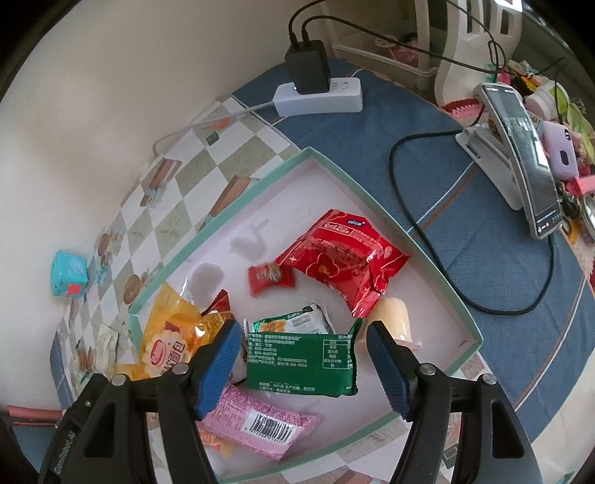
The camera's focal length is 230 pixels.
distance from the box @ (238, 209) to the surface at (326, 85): 18.3 cm
